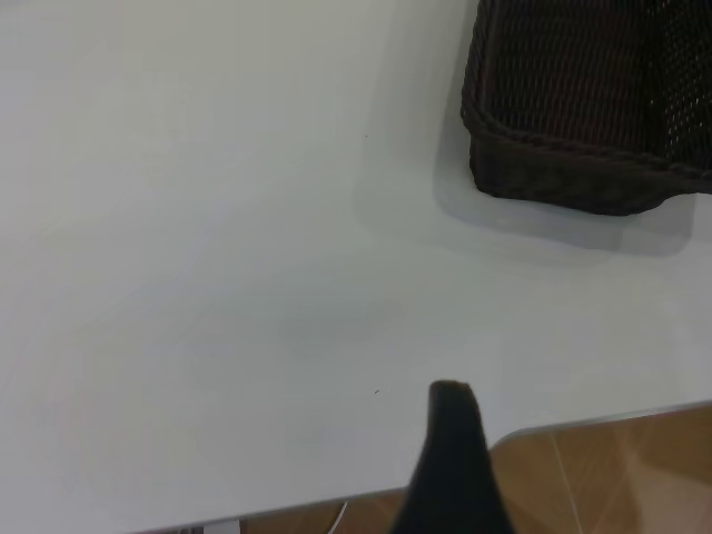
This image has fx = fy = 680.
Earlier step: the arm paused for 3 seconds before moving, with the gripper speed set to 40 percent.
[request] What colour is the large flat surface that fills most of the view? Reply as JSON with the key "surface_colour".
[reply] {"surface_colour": "white"}
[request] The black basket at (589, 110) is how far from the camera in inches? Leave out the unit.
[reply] 21.8
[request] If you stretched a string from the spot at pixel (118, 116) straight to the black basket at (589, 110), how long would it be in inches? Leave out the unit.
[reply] 15.4
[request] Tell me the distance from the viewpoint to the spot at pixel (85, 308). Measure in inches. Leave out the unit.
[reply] 19.9
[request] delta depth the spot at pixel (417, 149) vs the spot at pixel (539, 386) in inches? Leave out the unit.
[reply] 3.5
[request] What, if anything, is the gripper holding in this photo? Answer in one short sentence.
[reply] The gripper doesn't appear to be holding anything.
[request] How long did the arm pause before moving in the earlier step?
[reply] 3 seconds
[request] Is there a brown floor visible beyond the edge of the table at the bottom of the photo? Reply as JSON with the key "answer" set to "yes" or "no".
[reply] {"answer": "yes"}
